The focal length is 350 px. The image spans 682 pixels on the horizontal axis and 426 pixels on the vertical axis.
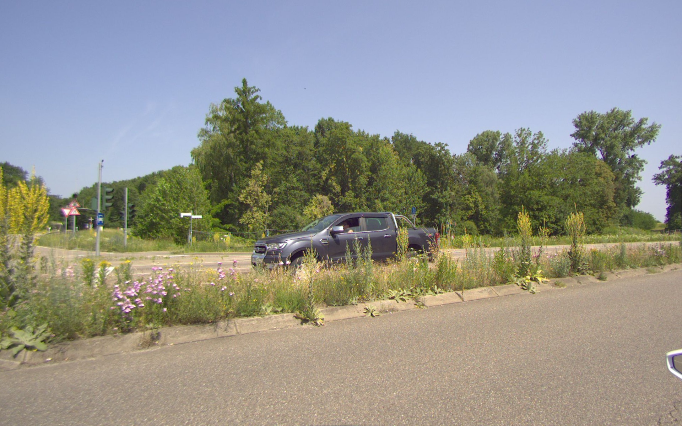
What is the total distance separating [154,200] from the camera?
33.2m

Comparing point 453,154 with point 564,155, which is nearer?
point 564,155

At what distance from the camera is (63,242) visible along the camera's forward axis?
4.12m

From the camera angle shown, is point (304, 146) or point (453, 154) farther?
point (453, 154)

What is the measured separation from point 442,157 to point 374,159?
49.6 feet

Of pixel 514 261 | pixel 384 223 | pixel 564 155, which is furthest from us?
pixel 564 155

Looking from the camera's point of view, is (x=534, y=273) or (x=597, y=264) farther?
(x=597, y=264)

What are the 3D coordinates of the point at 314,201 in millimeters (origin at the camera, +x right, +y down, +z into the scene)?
(-4306, -2030, 50978)

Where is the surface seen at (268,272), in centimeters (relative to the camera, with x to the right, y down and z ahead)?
(-119, 86, 549)

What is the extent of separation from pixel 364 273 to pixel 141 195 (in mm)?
36373

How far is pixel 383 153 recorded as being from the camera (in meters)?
55.9

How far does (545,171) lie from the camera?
54109mm

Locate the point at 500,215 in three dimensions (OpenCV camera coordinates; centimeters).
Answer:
(2303, -3, 5128)

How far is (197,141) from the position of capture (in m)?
55.2

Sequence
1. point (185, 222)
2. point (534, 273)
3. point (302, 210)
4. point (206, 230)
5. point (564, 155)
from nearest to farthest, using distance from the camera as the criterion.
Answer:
point (534, 273) → point (185, 222) → point (206, 230) → point (302, 210) → point (564, 155)

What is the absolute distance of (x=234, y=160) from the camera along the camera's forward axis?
54.1 m

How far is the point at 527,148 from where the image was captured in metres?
52.3

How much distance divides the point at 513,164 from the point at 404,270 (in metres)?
49.8

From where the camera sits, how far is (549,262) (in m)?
8.55

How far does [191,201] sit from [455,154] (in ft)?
204

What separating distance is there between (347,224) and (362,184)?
47.3m

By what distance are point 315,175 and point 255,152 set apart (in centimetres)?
1875

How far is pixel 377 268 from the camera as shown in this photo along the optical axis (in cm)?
626
